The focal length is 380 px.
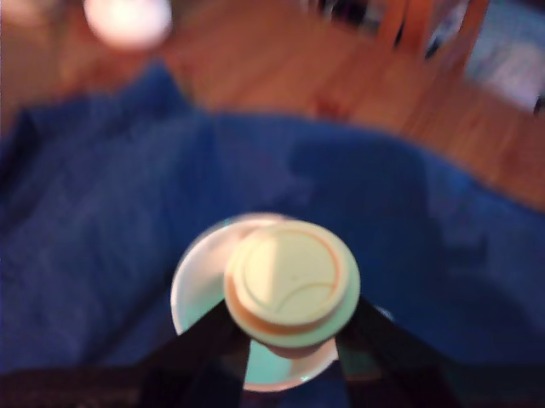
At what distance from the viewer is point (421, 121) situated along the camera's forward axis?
1.256 feet

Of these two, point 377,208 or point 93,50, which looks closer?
point 377,208

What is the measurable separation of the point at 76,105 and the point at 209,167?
12.2 cm

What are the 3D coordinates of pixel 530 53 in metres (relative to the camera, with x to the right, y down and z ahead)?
(1.025, -0.621, 1.540)

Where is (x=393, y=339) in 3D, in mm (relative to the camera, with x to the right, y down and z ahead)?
(26, 30, 86)

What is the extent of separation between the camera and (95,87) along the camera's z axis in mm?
341

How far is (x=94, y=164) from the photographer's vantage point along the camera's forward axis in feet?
0.814

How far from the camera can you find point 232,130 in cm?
27.1

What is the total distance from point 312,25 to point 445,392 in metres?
0.469

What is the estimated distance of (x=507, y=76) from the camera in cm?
146.1

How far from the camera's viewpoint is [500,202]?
0.941 feet

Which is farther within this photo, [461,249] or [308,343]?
[461,249]

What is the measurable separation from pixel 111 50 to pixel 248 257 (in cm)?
35.5

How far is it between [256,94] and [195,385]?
1.081 ft

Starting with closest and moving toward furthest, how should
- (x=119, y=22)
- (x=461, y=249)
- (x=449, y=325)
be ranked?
(x=449, y=325) < (x=461, y=249) < (x=119, y=22)

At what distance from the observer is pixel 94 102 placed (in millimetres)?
298

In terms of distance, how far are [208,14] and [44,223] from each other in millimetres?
319

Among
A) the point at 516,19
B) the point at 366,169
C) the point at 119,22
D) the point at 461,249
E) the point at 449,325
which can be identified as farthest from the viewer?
the point at 516,19

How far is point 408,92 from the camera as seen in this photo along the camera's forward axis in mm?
407

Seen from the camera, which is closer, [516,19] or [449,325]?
[449,325]

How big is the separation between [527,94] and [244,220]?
1.602m

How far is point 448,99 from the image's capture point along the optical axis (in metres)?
0.409

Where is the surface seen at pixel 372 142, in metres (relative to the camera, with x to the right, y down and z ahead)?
(0.076, -0.051, 0.298)
